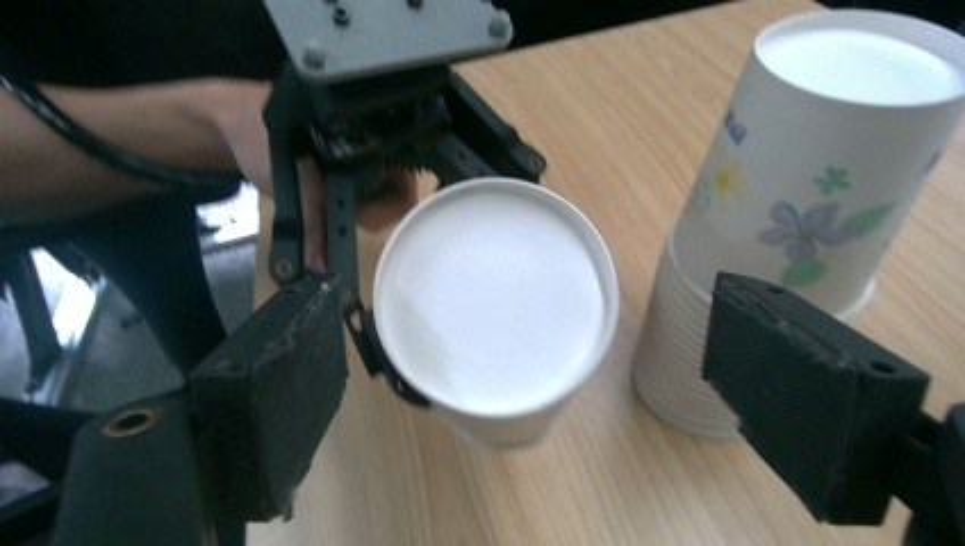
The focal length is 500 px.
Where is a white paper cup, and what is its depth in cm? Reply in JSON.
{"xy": [497, 292], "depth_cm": 12.3}
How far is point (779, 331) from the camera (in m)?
0.07
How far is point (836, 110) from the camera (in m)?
0.12
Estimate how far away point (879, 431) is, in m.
0.06
